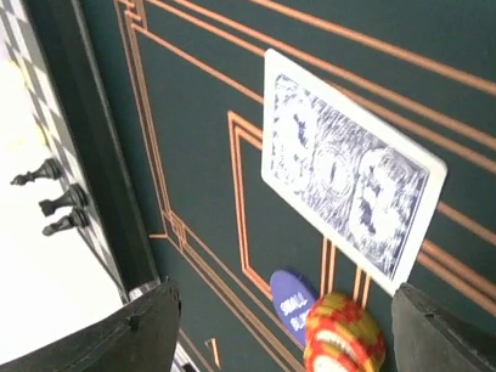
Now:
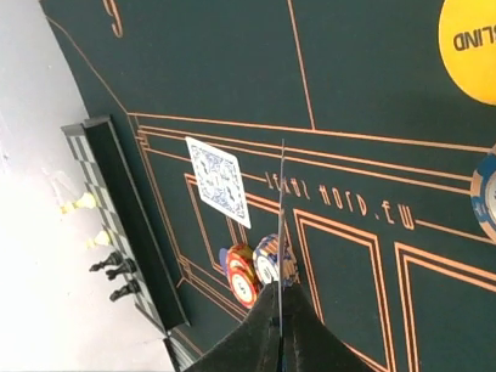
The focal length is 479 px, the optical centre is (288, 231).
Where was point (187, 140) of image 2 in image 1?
[270, 58]
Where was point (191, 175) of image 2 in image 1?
[249, 124]
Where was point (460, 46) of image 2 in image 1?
out of view
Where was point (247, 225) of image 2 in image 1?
[388, 288]
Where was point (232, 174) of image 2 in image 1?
[403, 189]
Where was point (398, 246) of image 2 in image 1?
out of view
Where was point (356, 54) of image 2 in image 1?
out of view
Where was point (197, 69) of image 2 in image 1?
out of view
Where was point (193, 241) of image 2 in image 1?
[209, 213]
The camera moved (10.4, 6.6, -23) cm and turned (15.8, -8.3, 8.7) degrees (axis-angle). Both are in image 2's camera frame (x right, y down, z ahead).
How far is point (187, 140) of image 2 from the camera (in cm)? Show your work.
In image 1: (270, 58)
Lens distortion: small
Without the rotation = (270, 58) rotated by (-15.8, 8.3, -8.7) degrees = (324, 196)
Parallax in x = 324 - 187 = 137 px
Pixels from centre = 324 - 288 = 36 px
Depth = (focal length * move right - pixels from centre * move ahead) / parallax = (479 * 10.4 - 36 * (-23)) / 137 = (4981.6 - (-828)) / 137 = 5809.6 / 137 = 42.4 cm
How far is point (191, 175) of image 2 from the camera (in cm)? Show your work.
In image 1: (249, 124)
Lens distortion: small
Without the rotation = (249, 124) rotated by (-15.8, 8.3, -8.7) degrees = (313, 259)
Parallax in x = 313 - 191 = 122 px
Pixels from centre = 313 - 288 = 25 px
Depth = (focal length * move right - pixels from centre * move ahead) / parallax = (479 * 10.4 - 25 * (-23)) / 122 = (4981.6 - (-575)) / 122 = 5556.6 / 122 = 45.5 cm
